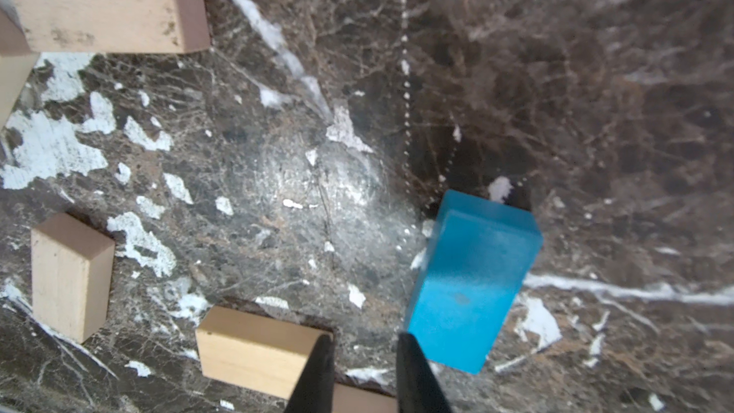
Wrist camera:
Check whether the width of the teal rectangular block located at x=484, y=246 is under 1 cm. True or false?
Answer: false
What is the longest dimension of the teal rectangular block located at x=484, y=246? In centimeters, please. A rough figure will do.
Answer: Measured end to end, the teal rectangular block located at x=484, y=246 is approximately 6 cm.
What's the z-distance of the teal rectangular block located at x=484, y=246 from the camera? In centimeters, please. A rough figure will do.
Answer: The image puts the teal rectangular block located at x=484, y=246 at a depth of 10 cm.
